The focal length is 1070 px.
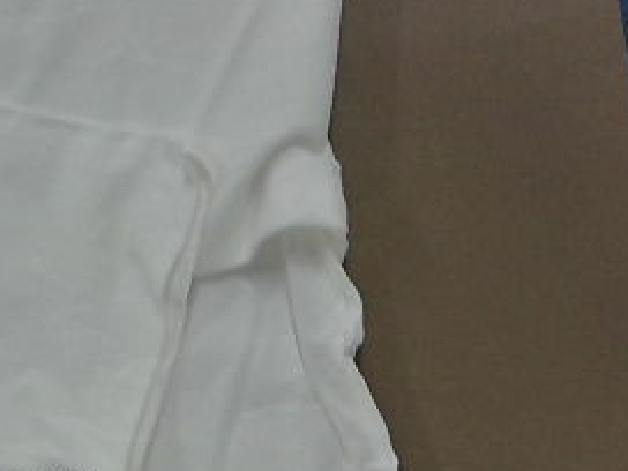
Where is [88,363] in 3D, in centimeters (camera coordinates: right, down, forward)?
(-8.5, 4.9, 40.3)

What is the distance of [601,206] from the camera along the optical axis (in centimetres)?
38.9

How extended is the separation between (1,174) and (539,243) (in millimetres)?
204

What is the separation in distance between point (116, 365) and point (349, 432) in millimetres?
90

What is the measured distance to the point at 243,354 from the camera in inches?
15.62

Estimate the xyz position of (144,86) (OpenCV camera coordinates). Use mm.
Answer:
(-65, -57, 402)

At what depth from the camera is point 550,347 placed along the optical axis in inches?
15.29

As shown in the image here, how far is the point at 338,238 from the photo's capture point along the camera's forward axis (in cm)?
39.4

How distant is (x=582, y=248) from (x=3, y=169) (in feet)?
0.718

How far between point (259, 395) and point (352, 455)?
0.129 feet

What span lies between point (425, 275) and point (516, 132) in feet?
0.201

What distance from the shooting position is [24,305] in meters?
0.406

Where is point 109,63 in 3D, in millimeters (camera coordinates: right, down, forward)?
(-79, -66, 403)

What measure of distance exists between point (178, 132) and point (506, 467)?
169mm

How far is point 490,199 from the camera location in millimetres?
392

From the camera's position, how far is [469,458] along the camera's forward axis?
0.389 m

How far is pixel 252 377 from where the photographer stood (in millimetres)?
396

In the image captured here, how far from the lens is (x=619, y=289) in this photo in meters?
0.387
